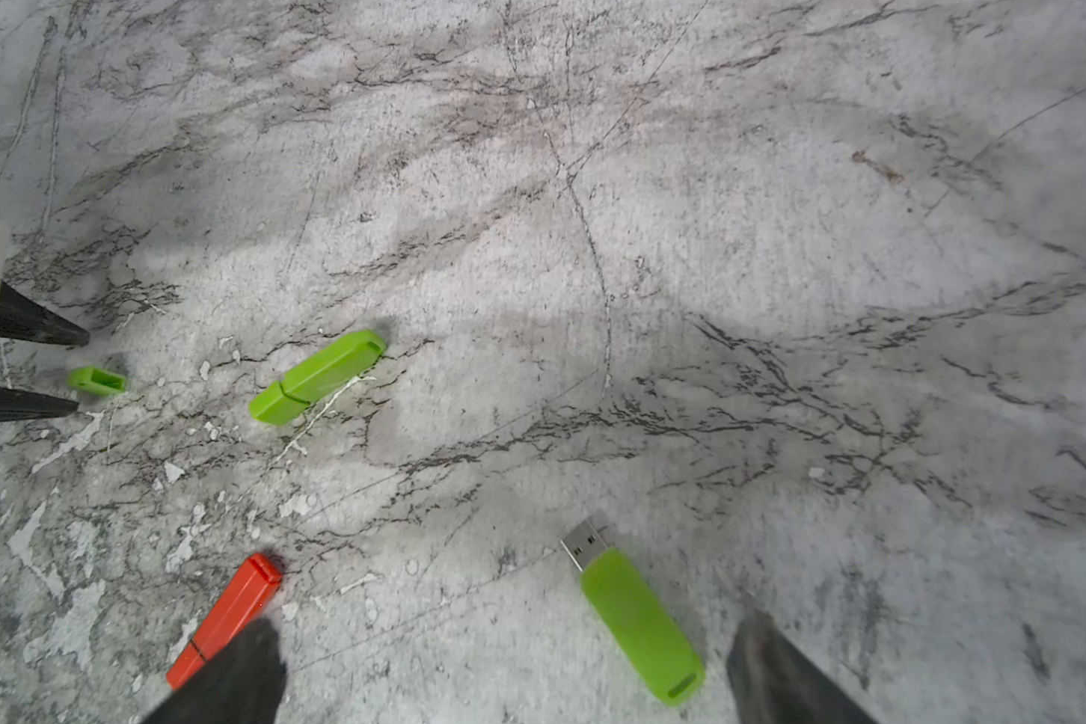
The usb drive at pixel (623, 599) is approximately 1.8 cm in width.
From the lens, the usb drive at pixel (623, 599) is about 16.7 cm away.
